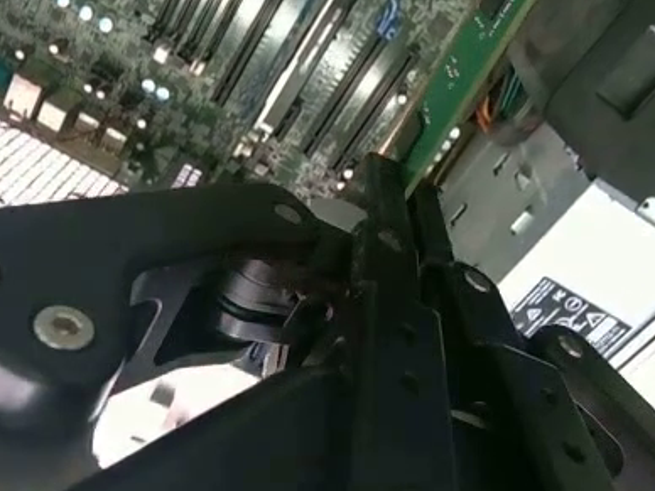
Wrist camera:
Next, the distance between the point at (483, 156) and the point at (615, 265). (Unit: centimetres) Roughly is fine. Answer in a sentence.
Measured point to point, the point at (483, 156) and the point at (615, 265) are 12 centimeters apart.
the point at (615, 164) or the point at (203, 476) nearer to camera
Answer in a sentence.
In this photo, of the point at (615, 164) and the point at (203, 476), the one closer to the camera is the point at (203, 476).
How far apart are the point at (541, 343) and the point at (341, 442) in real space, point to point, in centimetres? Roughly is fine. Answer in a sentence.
Between the point at (541, 343) and the point at (341, 442), the distance is 6 centimeters.
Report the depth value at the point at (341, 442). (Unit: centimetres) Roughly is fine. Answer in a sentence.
Judging by eye, the point at (341, 442) is 8 centimeters from the camera.
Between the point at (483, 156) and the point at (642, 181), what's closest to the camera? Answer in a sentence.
Between the point at (483, 156) and the point at (642, 181), the one that comes first in depth is the point at (642, 181).
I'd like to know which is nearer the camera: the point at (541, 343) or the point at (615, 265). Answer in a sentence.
Weighing the point at (541, 343) against the point at (615, 265) for camera distance, the nearer is the point at (541, 343).
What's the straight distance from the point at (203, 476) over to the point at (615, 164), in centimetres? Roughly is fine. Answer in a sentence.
The distance of the point at (203, 476) from the point at (615, 164) is about 23 centimeters.
